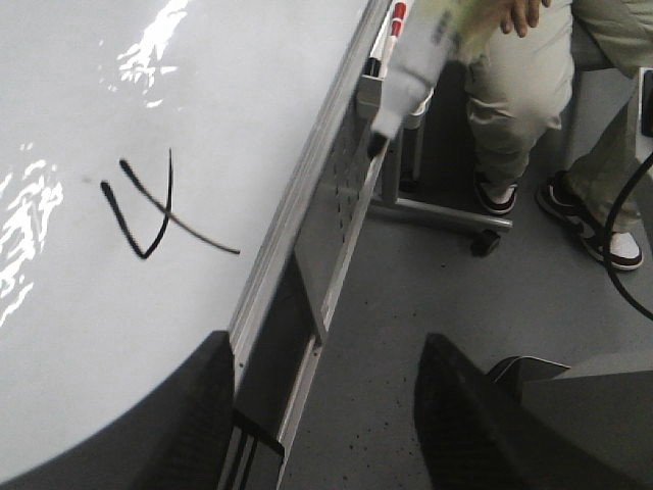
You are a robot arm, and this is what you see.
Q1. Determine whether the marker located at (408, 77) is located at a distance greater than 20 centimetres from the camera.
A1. No

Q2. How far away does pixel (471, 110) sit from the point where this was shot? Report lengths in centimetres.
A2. 88.0 centimetres

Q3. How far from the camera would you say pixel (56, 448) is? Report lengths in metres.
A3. 0.216 metres

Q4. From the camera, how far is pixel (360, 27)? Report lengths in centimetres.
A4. 40.0 centimetres

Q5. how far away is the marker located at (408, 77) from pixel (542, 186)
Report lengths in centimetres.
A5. 122.6 centimetres

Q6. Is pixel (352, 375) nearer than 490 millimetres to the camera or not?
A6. No

